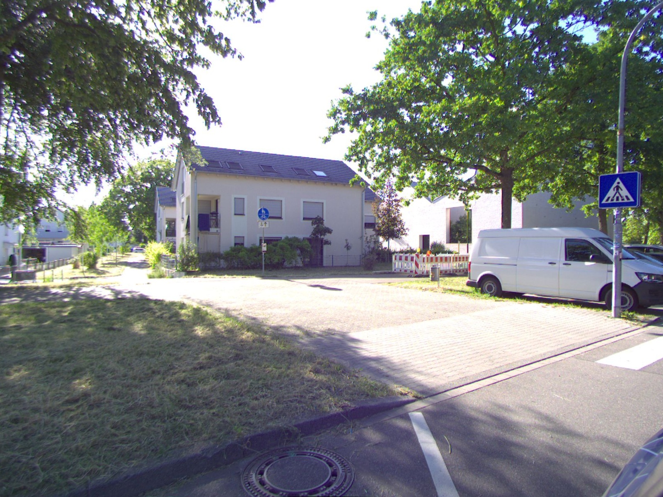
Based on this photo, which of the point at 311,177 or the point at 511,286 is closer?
the point at 511,286

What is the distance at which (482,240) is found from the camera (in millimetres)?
13217

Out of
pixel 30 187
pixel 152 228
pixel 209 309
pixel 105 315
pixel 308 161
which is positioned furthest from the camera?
pixel 152 228

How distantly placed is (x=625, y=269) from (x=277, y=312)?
835cm

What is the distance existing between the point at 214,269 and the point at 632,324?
2400 centimetres

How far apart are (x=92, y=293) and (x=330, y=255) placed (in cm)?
2378

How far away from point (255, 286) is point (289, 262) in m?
14.3

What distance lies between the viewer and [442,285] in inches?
573

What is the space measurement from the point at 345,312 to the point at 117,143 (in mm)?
12546

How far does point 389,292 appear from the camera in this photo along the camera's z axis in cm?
1301

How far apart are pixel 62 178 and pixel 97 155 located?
381cm

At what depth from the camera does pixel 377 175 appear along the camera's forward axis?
2044 cm

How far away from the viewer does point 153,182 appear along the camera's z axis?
67.0 meters

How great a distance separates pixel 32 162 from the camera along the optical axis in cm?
1796

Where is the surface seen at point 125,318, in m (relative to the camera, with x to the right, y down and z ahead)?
(-3.72, 1.22, 7.37)

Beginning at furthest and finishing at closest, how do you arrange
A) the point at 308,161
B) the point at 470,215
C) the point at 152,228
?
the point at 152,228 → the point at 470,215 → the point at 308,161

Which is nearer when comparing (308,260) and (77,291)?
(77,291)

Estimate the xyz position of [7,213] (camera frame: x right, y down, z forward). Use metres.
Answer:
(-14.71, -1.54, 18.36)

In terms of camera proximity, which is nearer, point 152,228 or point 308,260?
point 308,260

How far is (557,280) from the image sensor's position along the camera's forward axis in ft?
37.0

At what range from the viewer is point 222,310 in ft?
30.4

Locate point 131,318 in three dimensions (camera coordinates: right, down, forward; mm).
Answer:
(-3661, 1231, 7462)

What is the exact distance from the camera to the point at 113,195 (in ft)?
220
